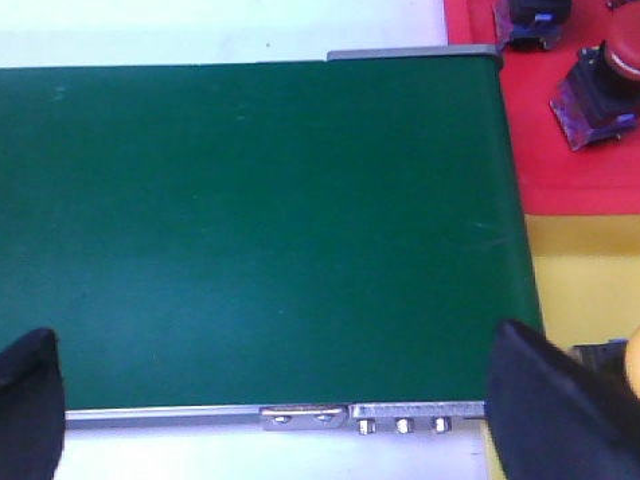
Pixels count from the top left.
Please determine whether point (359,235) is closer to the camera than point (637,244). (yes/no) Answer: yes
Camera-to-point (139,207) range? Answer: about 26.8 centimeters
Please report how much more distance separates the camera from point (585,63) than from point (264,105). Answer: about 4.6 centimeters
Estimate how far from the lens point (375,36) is. Answer: about 38.4 centimeters
